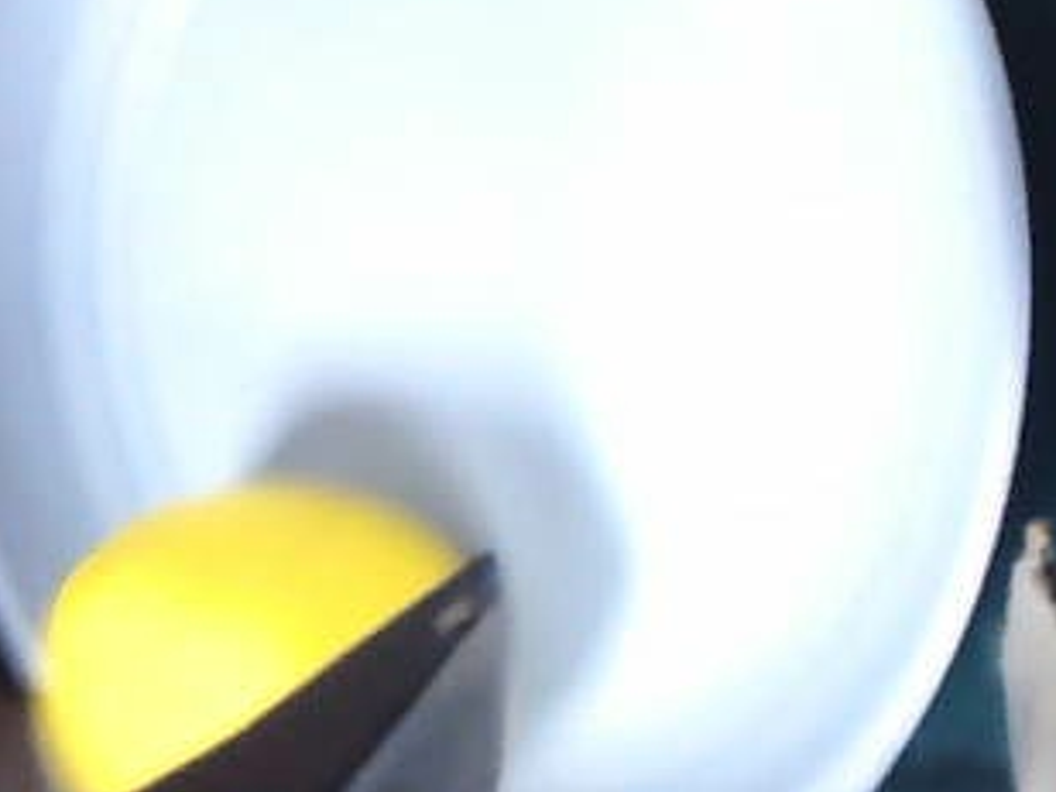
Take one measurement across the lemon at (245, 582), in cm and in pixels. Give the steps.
True size ≈ 5.9 cm
Edge pixels: (40, 730), (363, 499)
Apparent size = √((363 - 40)² + (730 - 499)²) = 397 px
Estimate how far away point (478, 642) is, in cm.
11.3
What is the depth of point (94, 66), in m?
0.255
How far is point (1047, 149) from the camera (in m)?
0.201
